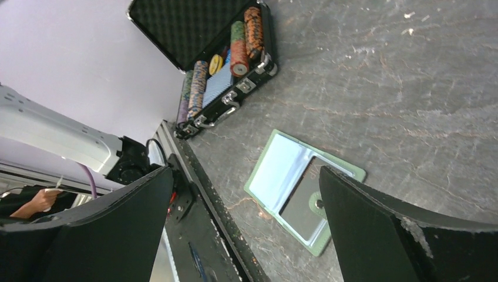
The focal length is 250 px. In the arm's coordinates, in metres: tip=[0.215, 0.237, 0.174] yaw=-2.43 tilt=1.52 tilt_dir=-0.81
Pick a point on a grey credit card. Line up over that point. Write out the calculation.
Grey credit card: pixel (298, 214)
Spot straight below the gripper: (366, 228)
Offset right in the picture ~ -0.071 m
Offset up in the picture ~ 0.029 m
Picture right, in the arm's axes = (cos(yaw), sin(yaw)) = (cos(-2.43), sin(-2.43)) = (-0.757, -0.653)
Picture up, in the arm's axes = (-sin(yaw), cos(yaw)) = (0.653, -0.757)
Move = offset right * picture right + offset up * picture up = -0.071 * (-0.757, -0.653) + 0.029 * (0.653, -0.757) = (0.073, 0.024) m
Target = tip + move = (0.215, 0.237) + (0.073, 0.024) = (0.288, 0.261) m
Length of the move = sqrt(0.073**2 + 0.024**2) = 0.077 m
Lined up already (within 0.02 m)? 0.077 >= 0.02, so no
